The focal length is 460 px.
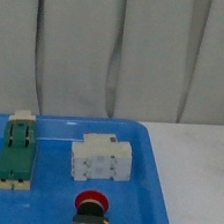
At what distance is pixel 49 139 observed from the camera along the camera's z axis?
0.68 meters

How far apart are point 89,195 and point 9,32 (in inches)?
11.40

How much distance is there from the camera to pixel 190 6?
0.66m

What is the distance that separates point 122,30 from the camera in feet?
2.25

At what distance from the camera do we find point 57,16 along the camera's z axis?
2.157 feet

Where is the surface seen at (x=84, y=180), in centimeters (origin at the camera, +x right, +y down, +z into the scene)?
(-3.5, 8.9, 59.0)

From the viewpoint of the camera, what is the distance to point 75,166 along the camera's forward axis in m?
0.58

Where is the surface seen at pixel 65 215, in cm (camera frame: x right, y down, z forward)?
(-5.4, 11.9, 52.3)

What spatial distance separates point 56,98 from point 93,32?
0.12 meters

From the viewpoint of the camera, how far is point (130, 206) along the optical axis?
54.8cm

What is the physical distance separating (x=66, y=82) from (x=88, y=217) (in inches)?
11.20

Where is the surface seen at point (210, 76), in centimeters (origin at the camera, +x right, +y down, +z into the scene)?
(14.7, -5.1, 71.8)

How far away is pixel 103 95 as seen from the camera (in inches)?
28.32

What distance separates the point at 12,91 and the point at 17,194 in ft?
0.69

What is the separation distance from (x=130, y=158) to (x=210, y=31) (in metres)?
0.21

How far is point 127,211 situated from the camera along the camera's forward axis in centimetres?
53.6

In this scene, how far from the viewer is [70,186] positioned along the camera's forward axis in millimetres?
576

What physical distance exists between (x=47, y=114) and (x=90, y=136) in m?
0.14
